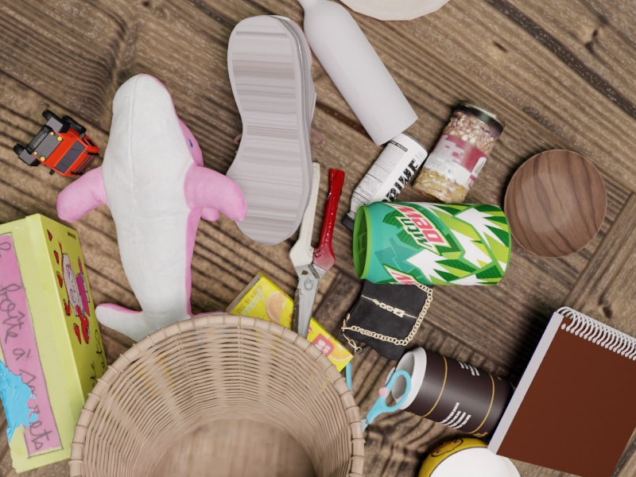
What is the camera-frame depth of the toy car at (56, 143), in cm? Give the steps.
Edges: (43, 111), (99, 154)
Physical size parallel to the image plane ≈ 6.8 cm
Size in the image = √((99 - 43)² + (154 - 111)²) = 71 px
Focal length ≈ 730 px
Distance = focal length × physical size / size in the image = 730 × 6.8 / 71 = 69.9 cm
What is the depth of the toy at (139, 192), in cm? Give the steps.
Edges: (148, 75), (134, 340)
Physical size parallel to the image plane ≈ 26.0 cm
Size in the image = √((148 - 134)² + (340 - 75)²) = 265 px
Distance = focal length × physical size / size in the image = 730 × 26.0 / 265 = 71.6 cm
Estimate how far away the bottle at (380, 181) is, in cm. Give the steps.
Edges: (414, 139), (348, 229)
Physical size parallel to the image plane ≈ 11.8 cm
Size in the image = √((414 - 348)² + (229 - 139)²) = 112 px
Distance = focal length × physical size / size in the image = 730 × 11.8 / 112 = 76.9 cm
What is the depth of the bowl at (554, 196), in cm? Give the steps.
Edges: (554, 149), (554, 257)
Physical size parallel to the image plane ≈ 12.0 cm
Size in the image = 257 - 149 = 108 px
Distance = focal length × physical size / size in the image = 730 × 12.0 / 108 = 81.1 cm
